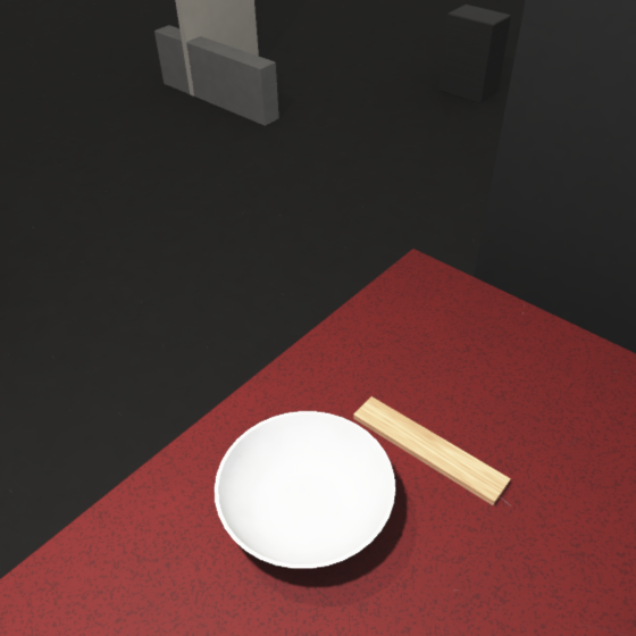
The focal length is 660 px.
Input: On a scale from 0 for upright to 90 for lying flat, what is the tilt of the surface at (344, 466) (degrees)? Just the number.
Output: 51
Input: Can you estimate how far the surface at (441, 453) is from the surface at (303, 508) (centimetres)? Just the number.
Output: 15.1
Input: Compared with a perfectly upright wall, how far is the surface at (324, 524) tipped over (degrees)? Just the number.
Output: 90
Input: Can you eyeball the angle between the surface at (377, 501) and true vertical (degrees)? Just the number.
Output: 38
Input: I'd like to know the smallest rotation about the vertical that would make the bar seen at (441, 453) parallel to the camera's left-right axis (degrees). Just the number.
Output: 39
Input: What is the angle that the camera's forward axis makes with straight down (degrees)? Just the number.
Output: 47
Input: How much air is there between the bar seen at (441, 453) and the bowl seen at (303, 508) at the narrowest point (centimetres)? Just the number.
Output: 4.7
